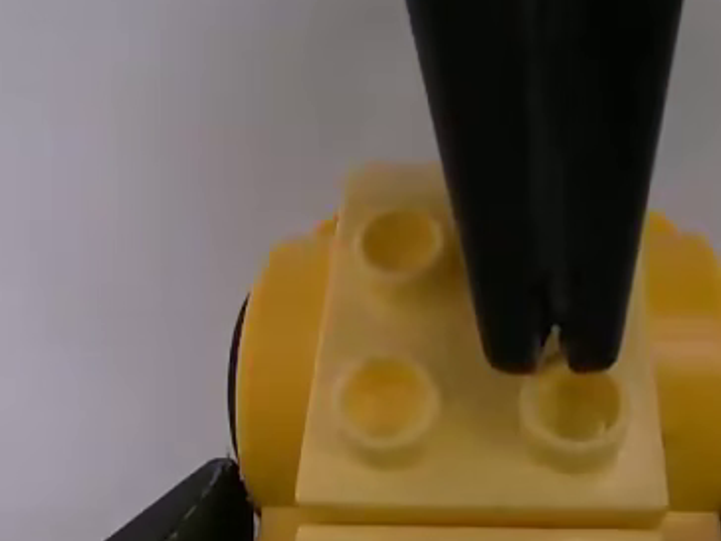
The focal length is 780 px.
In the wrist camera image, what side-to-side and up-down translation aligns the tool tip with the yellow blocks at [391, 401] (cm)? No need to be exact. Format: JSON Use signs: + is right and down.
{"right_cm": -1, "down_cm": -3}

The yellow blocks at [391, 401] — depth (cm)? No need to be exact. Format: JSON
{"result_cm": 7}

